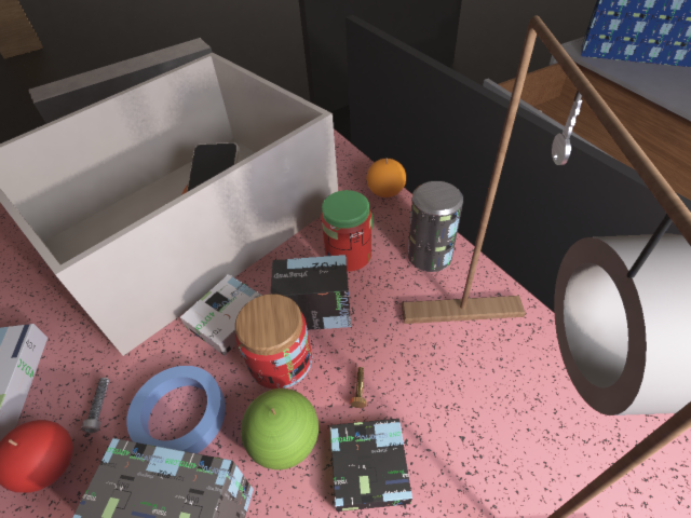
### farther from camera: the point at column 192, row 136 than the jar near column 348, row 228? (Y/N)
Y

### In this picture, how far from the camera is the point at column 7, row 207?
Roughly 0.550 m

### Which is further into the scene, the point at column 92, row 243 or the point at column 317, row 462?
The point at column 92, row 243

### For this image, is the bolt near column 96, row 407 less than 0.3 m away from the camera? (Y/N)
N

